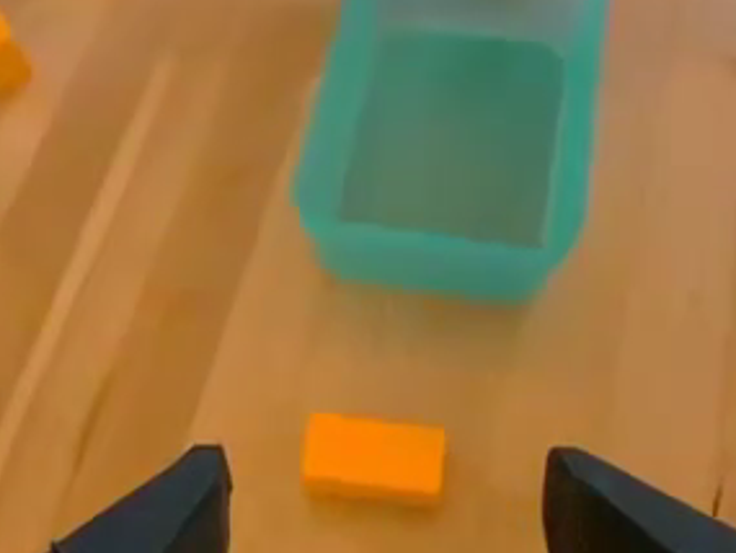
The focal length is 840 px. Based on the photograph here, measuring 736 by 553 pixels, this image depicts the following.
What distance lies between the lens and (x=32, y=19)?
1.710 feet

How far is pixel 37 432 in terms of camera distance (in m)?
0.393

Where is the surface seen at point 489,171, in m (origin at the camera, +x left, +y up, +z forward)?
(-0.064, 0.055, 0.462)

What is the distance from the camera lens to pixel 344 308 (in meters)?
0.423

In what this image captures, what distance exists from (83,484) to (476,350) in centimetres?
20.0

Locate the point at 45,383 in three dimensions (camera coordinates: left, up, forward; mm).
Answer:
(162, -54, 406)

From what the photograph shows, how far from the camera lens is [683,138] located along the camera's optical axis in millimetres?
470

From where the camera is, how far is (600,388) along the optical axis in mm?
402

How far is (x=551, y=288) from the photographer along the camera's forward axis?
0.427 m

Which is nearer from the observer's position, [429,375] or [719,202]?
[429,375]

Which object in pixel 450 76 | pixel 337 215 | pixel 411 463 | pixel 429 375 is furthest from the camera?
pixel 450 76

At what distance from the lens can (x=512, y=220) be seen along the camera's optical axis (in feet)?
1.466

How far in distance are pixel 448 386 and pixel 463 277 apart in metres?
0.053

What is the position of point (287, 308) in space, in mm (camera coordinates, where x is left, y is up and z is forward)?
(41, -17, 424)

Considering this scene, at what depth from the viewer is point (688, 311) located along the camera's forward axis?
1.379 feet

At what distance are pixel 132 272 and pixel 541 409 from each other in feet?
0.718

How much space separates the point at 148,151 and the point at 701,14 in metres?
0.328

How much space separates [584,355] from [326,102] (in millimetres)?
176

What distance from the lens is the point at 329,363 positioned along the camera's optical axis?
40.9 cm

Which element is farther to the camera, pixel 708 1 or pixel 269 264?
pixel 708 1

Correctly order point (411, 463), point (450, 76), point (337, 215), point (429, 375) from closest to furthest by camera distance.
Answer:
point (411, 463)
point (429, 375)
point (337, 215)
point (450, 76)

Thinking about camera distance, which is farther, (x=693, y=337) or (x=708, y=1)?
(x=708, y=1)

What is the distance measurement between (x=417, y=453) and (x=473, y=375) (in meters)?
0.059
